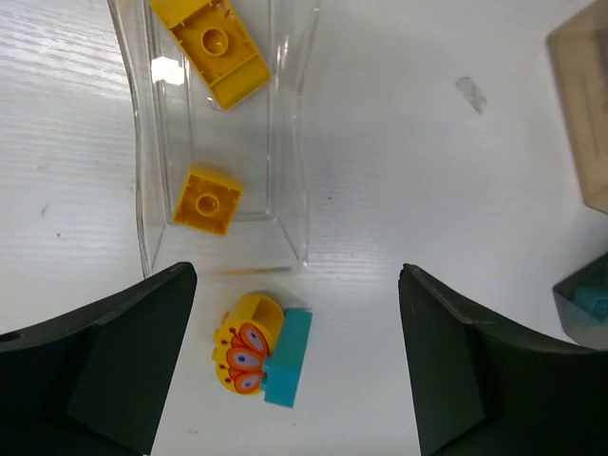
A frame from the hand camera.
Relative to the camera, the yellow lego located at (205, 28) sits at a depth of 17.6 cm.
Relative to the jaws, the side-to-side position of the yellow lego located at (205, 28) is 4.2 cm left.
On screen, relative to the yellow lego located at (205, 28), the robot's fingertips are lower.
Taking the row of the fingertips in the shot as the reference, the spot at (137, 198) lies above it.
